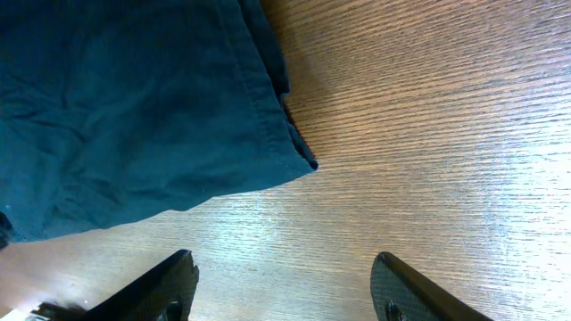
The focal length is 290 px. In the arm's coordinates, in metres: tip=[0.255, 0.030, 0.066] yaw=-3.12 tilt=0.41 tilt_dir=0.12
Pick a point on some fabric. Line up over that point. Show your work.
Fabric: pixel (147, 128)
Spot straight below the gripper: (341, 163)
Offset right in the picture ≈ -0.128 m
Offset up in the picture ≈ 0.005 m
Picture right, in the arm's axes = (cos(yaw), sin(yaw)) = (cos(-3.12), sin(-3.12)) = (-1.000, -0.022)
Picture up, in the arm's axes = (-sin(yaw), cos(yaw)) = (0.022, -1.000)
Move = offset right × picture right + offset up × picture up = -0.128 × (-1.000, -0.022) + 0.005 × (0.022, -1.000) = (0.128, -0.002) m
New position = tip + move = (0.255, 0.030) + (0.128, -0.002) = (0.383, 0.028) m
Distance to move = √(0.128² + (-0.002)²) = 0.128 m
Already lined up (within 0.02 m)? 0.128 ≥ 0.02, so no
